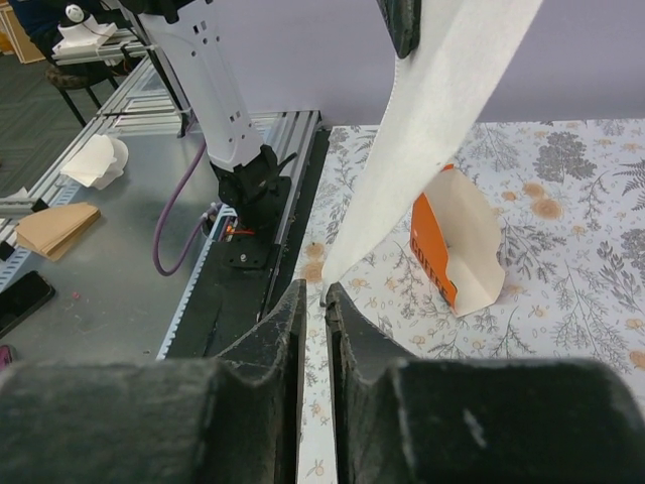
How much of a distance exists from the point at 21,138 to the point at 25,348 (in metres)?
2.729

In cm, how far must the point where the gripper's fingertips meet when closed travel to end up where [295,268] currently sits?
43.9

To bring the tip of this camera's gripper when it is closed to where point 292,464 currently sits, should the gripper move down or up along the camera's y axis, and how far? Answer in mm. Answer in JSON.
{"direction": "down", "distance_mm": 25}

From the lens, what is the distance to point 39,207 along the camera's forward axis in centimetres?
76.9

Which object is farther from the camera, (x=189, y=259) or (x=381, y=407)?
(x=189, y=259)

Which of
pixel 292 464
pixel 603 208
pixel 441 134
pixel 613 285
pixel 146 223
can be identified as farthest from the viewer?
pixel 146 223

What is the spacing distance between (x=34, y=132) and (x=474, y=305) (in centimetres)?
313.5

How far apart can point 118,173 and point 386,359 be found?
2.813 feet

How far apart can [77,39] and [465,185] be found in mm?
1298

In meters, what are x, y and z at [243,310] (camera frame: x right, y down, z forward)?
(-0.108, 0.093, 0.552)

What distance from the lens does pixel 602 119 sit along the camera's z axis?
0.748m

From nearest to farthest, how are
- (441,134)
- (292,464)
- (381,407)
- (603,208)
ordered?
(381,407) → (292,464) → (441,134) → (603,208)

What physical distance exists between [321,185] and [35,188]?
620 mm

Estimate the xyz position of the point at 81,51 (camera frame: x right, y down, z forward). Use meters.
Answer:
(-0.737, -0.588, 1.201)

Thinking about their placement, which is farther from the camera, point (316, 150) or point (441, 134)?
point (316, 150)

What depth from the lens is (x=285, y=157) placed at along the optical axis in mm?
752

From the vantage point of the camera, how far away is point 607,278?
0.494 metres

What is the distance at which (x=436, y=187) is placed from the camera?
47.5 centimetres

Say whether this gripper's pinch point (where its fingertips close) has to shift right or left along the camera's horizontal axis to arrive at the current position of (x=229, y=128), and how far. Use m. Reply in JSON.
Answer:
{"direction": "left", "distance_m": 0.109}

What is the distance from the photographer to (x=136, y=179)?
2.584ft

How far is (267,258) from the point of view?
0.595 meters

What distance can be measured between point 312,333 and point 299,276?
93 millimetres

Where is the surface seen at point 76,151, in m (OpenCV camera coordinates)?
(-0.563, -0.211, 0.900)

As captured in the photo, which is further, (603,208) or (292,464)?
(603,208)

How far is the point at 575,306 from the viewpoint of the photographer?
478 mm

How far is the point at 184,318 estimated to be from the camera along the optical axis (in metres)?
0.556

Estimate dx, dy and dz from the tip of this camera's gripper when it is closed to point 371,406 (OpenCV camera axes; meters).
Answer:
(0.008, 0.001, -0.104)
